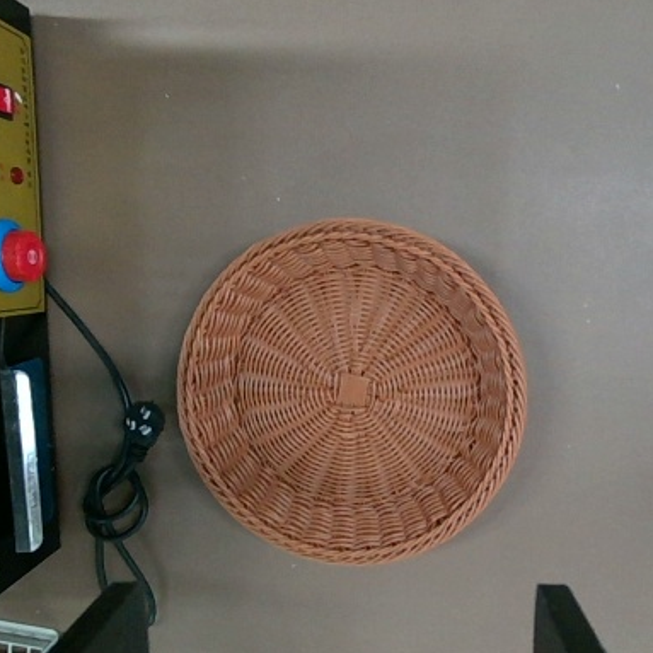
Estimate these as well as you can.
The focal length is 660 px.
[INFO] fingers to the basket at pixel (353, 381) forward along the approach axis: 17 in
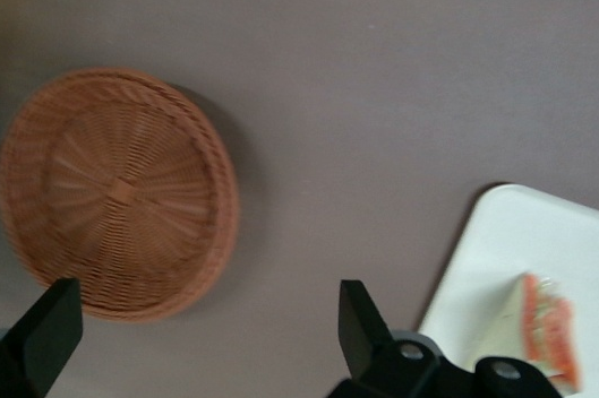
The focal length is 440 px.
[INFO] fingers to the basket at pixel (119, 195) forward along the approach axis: 14 in
